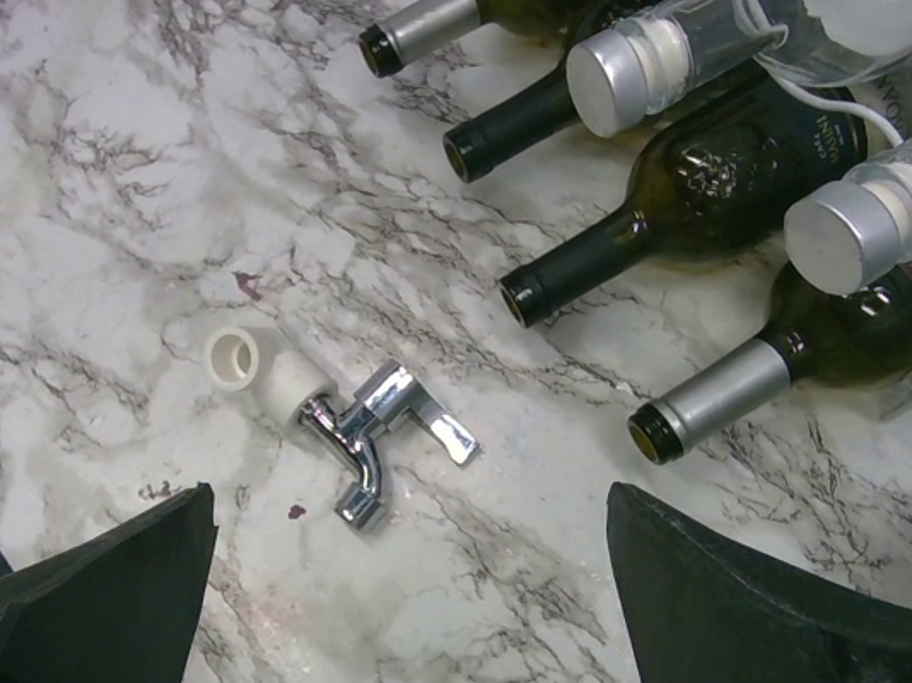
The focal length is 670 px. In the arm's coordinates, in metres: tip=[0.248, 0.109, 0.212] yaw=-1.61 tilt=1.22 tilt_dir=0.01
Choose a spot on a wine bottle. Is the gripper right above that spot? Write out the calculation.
Wine bottle: pixel (866, 337)
Where the gripper would land: (474, 590)
Error right in the picture ~ 0.176 m
Error up in the picture ~ 0.095 m
Picture right, in the arm's axes = (cos(yaw), sin(yaw)) = (cos(-1.61), sin(-1.61)) = (-0.039, -0.999)
Picture up, in the arm's axes = (-sin(yaw), cos(yaw)) = (0.999, -0.039)
Move = error right * picture right + error up * picture up = 0.176 * (-0.039, -0.999) + 0.095 * (0.999, -0.039) = (0.088, -0.180) m
Goal = tip + move = (0.248, 0.109) + (0.088, -0.180) = (0.336, -0.071) m
Length of the move = sqrt(0.088**2 + (-0.180)**2) = 0.200 m
Lined up (within 0.02 m)? 0.200 >= 0.02, so no
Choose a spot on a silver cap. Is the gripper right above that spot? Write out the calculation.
Silver cap: pixel (841, 229)
Where the gripper would land: (474, 590)
Error right in the picture ~ 0.122 m
Error up in the picture ~ 0.083 m
Picture right, in the arm's axes = (cos(yaw), sin(yaw)) = (cos(-1.61), sin(-1.61)) = (-0.039, -0.999)
Picture up, in the arm's axes = (-sin(yaw), cos(yaw)) = (0.999, -0.039)
Move = error right * picture right + error up * picture up = 0.122 * (-0.039, -0.999) + 0.083 * (0.999, -0.039) = (0.078, -0.125) m
Goal = tip + move = (0.248, 0.109) + (0.078, -0.125) = (0.326, -0.016) m
Length of the move = sqrt(0.078**2 + (-0.125)**2) = 0.147 m
Lined up (within 0.02 m)? 0.147 >= 0.02, so no
